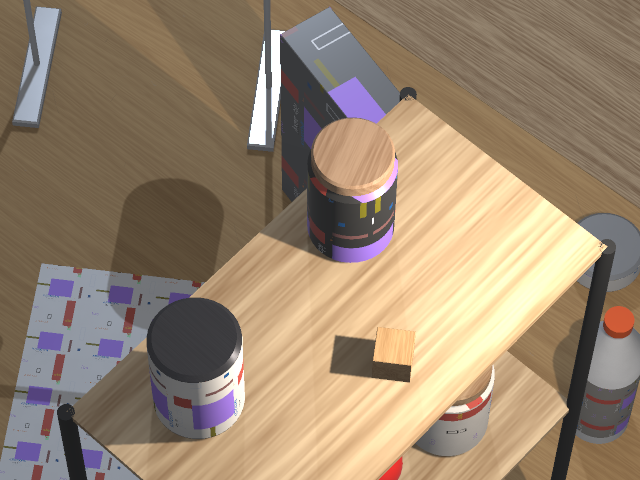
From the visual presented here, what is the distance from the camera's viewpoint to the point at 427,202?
7.080 ft

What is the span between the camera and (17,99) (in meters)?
2.92

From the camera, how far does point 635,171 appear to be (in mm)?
3748

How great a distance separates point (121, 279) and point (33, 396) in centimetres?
16.9

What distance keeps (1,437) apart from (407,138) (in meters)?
0.73

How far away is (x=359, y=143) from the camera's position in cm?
204.2

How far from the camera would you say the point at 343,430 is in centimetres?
205.3

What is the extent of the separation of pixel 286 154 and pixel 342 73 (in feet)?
0.76

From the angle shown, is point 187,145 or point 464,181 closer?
point 464,181

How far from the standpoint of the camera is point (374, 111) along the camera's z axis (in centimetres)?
255.6

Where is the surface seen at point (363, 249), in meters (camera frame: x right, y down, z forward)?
(0.036, 0.008, 2.105)

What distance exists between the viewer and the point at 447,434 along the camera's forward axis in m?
2.33

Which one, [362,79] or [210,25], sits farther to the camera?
[210,25]

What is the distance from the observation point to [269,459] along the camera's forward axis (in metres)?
2.04

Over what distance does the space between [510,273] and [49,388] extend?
77.9 cm

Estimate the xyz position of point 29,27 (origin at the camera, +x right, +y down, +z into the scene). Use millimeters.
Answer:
(-326, -238, 2869)

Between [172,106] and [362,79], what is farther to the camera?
[172,106]

